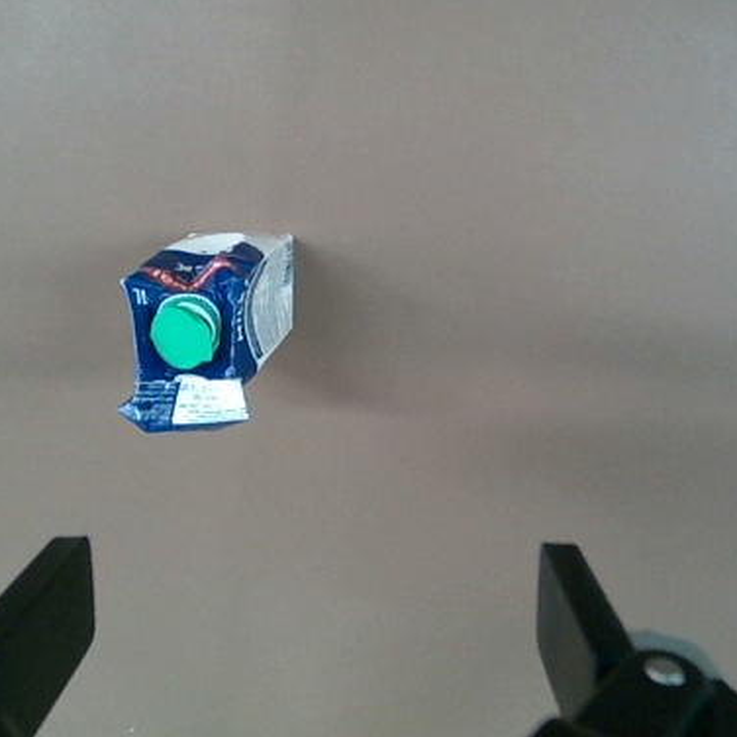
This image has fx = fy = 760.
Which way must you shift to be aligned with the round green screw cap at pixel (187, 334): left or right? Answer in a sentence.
The lateral correction needed for the round green screw cap at pixel (187, 334) is to the left.
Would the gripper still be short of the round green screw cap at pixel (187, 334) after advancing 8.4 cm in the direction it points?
Yep
